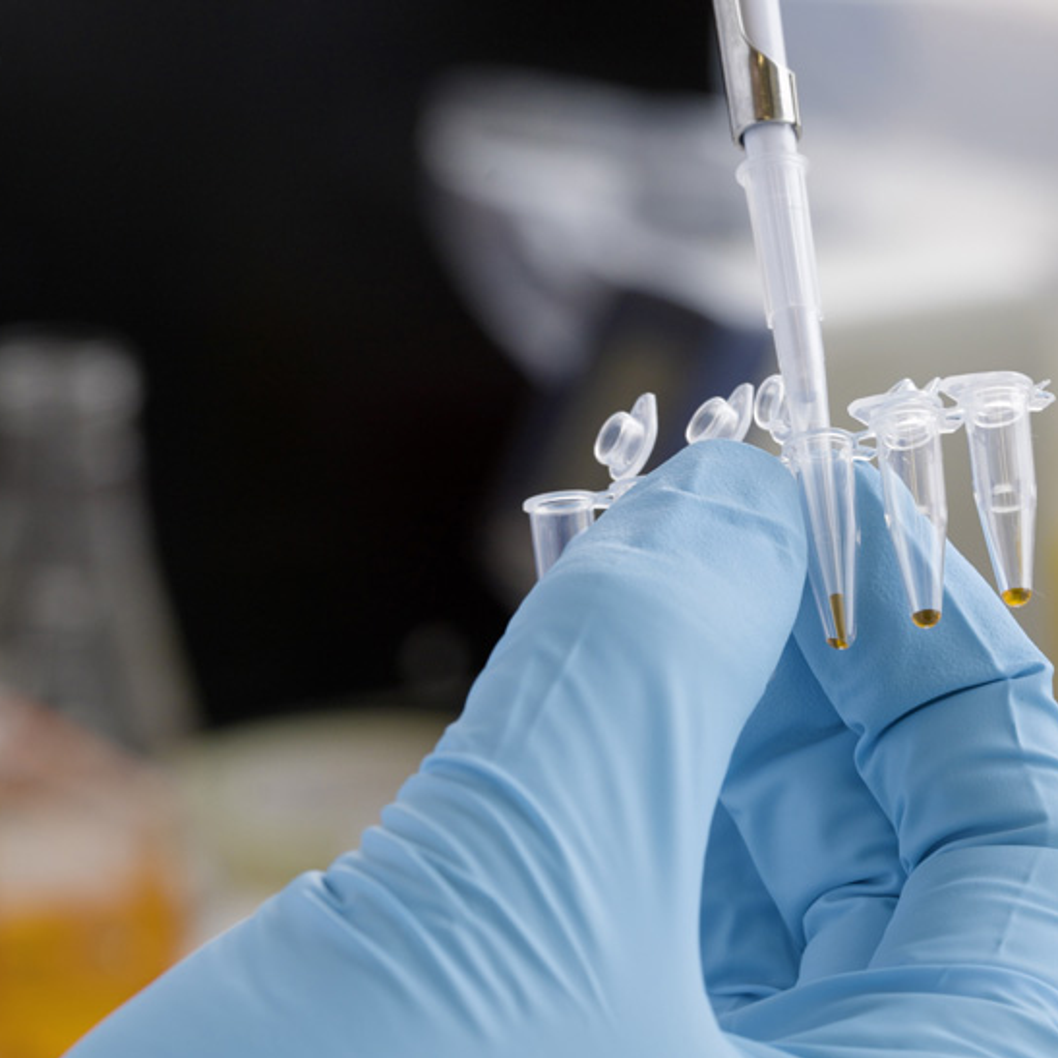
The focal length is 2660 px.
How long is the plastic microcentrifuge tube at <821, 507>, measured along its longest visible side in m? Answer: 0.021
Checking: how far is the plastic microcentrifuge tube at <821, 507> from my camera right now in m? Answer: 0.203
